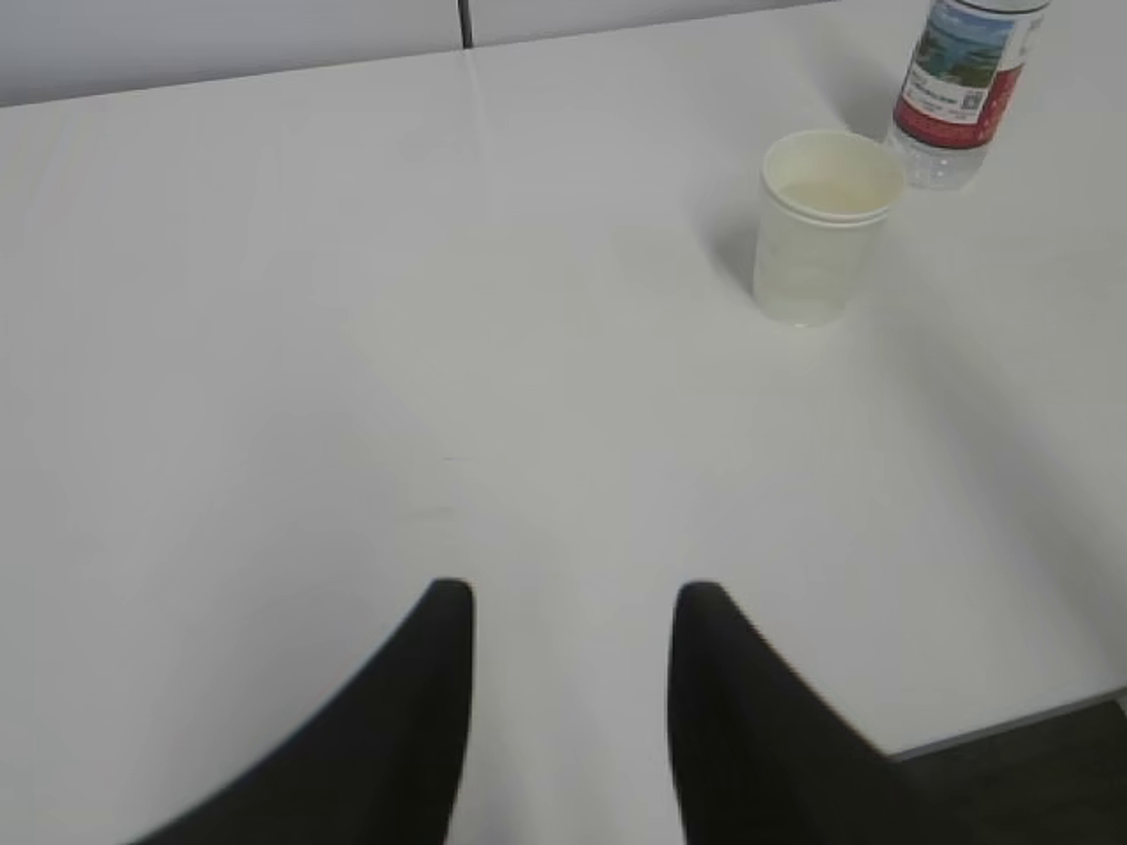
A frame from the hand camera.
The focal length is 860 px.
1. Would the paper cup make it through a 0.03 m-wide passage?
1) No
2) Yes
1
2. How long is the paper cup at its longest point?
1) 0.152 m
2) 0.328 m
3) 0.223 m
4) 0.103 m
4
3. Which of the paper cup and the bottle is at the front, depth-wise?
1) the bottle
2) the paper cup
2
